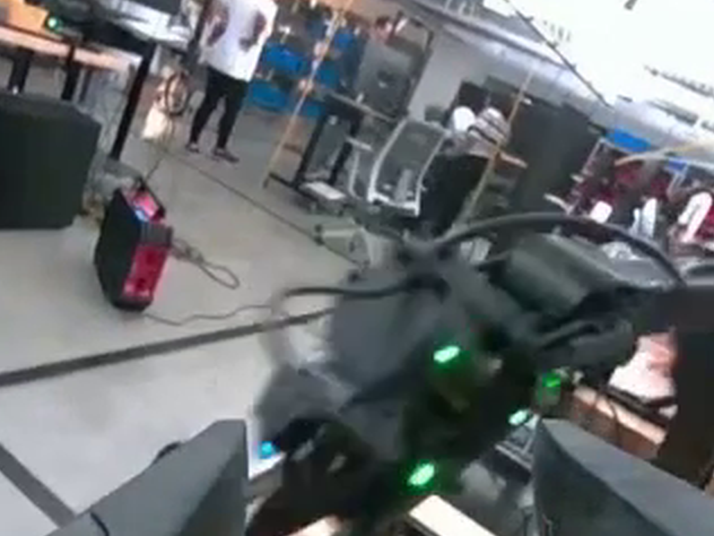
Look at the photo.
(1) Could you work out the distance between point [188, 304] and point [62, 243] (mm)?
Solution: 733 mm
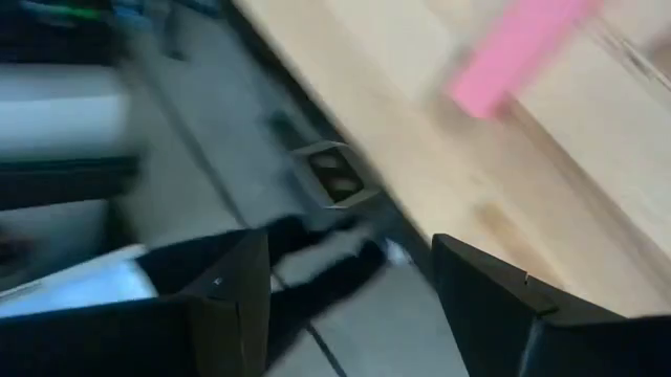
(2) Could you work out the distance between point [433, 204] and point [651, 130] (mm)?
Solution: 109 mm
